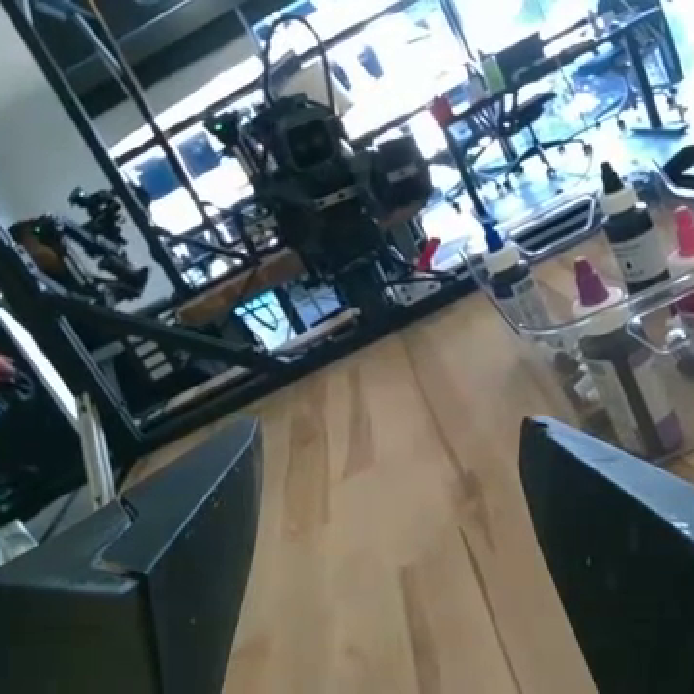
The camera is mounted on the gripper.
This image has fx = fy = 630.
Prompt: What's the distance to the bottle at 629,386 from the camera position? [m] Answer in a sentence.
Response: The bottle at 629,386 is at a depth of 0.341 m.

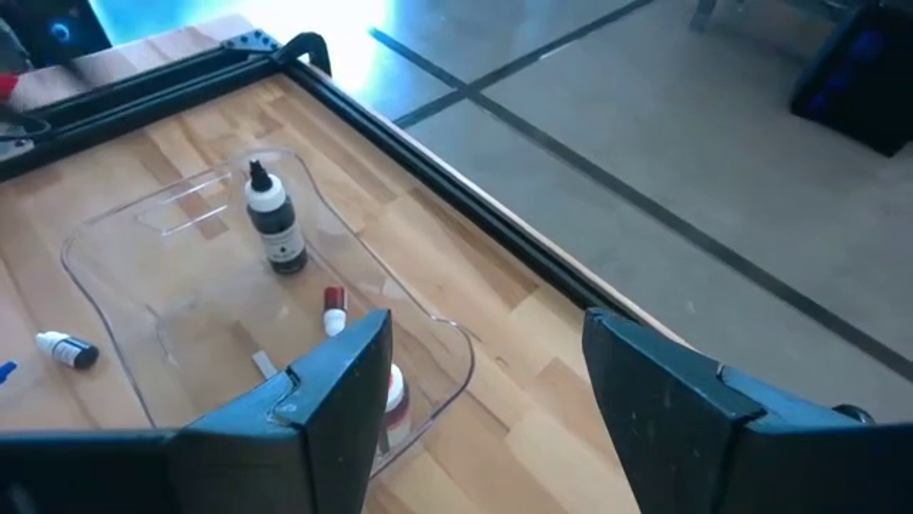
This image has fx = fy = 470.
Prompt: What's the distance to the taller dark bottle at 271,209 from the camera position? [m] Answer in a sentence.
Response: The taller dark bottle at 271,209 is at a depth of 0.360 m.

